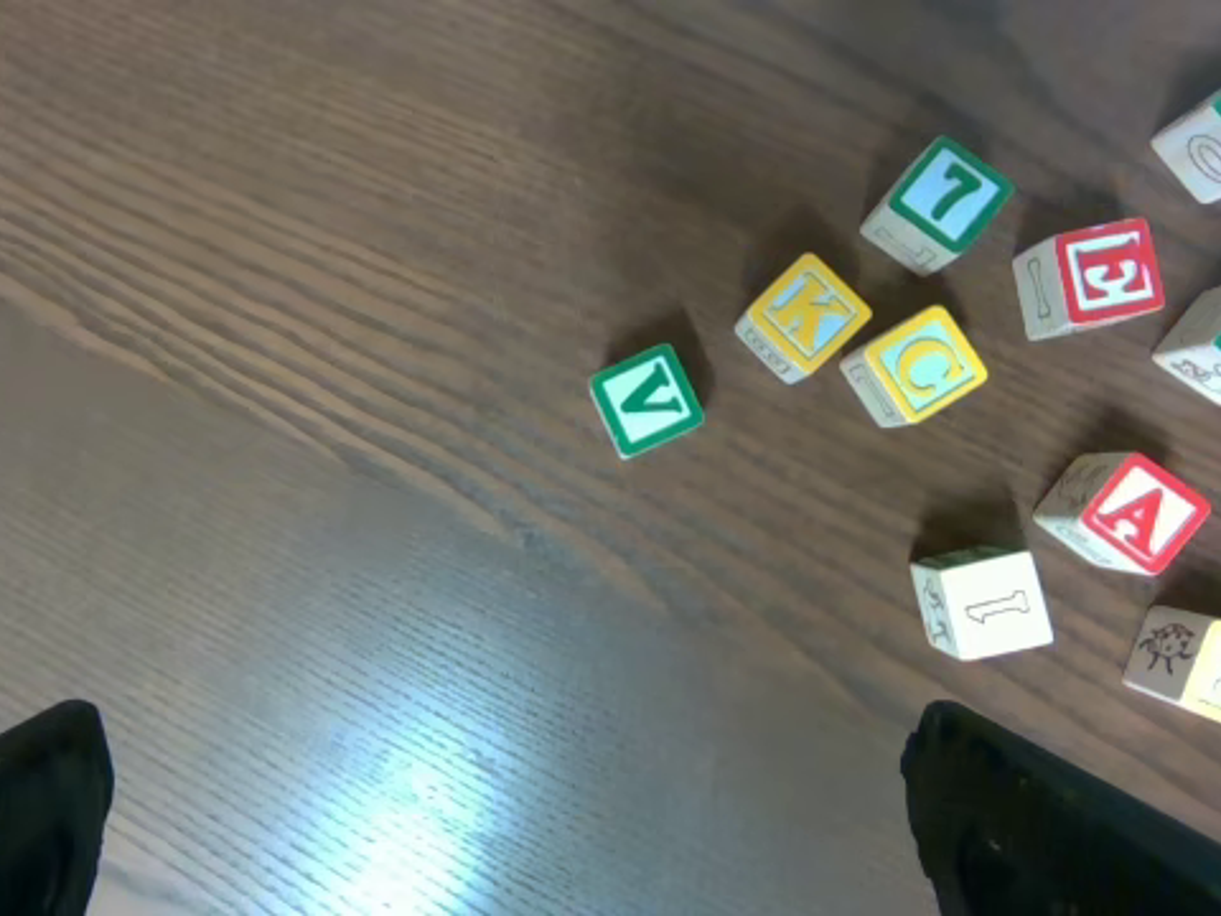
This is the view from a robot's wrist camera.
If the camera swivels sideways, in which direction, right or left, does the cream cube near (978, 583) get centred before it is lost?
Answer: Right.
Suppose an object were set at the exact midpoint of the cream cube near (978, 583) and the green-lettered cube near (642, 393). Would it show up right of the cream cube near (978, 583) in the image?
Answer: No.
